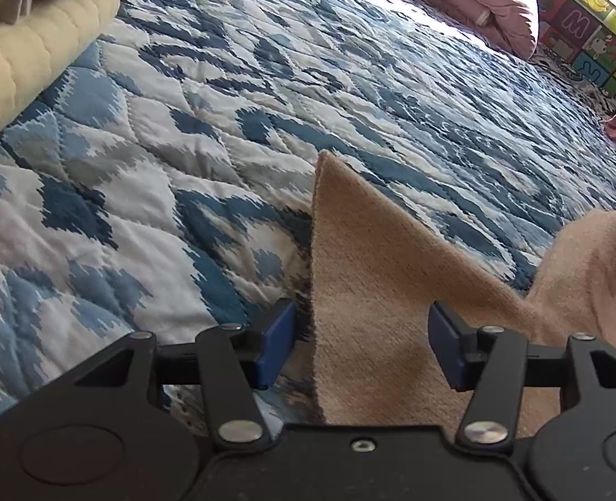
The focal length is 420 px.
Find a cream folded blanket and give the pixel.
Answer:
[1,62]

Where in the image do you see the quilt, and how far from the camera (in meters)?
(195,123), 0.215 meters

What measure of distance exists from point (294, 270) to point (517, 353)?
10.7 centimetres

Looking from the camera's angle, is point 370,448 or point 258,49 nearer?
point 370,448

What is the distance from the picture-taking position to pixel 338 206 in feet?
0.62

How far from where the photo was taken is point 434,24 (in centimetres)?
77.9

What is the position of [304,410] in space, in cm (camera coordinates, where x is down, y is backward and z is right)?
(5.5, -13.5, -0.2)

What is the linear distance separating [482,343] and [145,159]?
160mm

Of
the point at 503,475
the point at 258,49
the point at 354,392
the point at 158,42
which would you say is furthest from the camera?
the point at 258,49

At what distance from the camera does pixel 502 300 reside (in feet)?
0.59

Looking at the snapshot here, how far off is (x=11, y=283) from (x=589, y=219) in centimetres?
38.1

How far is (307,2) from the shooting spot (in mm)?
461

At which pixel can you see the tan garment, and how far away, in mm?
(390, 301), 171 mm

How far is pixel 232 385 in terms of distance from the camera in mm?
79

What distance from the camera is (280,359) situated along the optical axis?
115 mm

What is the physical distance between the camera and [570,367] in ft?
0.25

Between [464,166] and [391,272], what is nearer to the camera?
[391,272]

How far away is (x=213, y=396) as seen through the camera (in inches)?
2.93

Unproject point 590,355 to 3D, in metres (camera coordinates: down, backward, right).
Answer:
(0.026, -0.077, 0.063)

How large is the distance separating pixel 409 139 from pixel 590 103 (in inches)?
57.24
